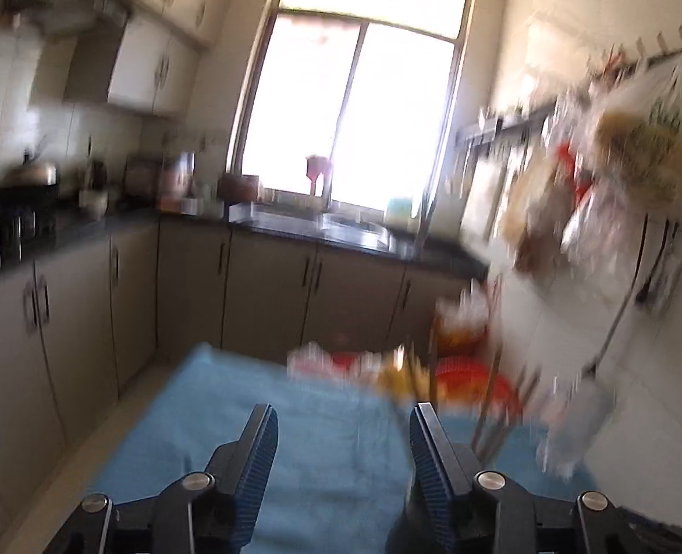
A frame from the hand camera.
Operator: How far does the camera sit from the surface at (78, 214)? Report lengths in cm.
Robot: 113.1 cm.
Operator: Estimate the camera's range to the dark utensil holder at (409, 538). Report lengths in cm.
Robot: 26.0 cm.
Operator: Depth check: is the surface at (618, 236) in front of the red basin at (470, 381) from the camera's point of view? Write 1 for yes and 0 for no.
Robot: 1
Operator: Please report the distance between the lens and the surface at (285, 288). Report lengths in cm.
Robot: 150.6 cm.
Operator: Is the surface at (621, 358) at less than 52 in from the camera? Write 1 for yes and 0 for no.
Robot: 1
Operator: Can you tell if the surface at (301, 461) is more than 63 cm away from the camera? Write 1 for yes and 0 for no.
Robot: 0
